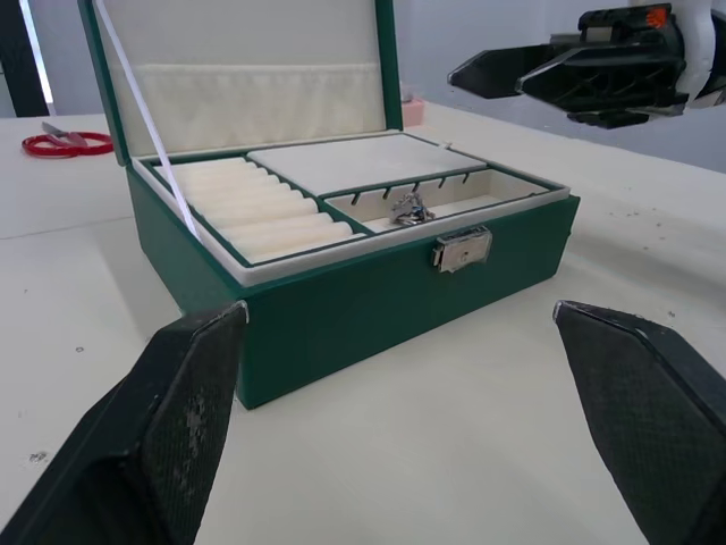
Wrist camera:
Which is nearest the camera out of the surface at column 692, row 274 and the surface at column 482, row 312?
The surface at column 482, row 312 is nearer.
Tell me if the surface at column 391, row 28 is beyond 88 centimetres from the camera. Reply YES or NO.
NO
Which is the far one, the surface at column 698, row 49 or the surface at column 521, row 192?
The surface at column 521, row 192 is more distant.
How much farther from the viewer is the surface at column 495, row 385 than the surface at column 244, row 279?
4.2 centimetres, approximately.
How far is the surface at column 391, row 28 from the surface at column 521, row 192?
approx 18.9 centimetres
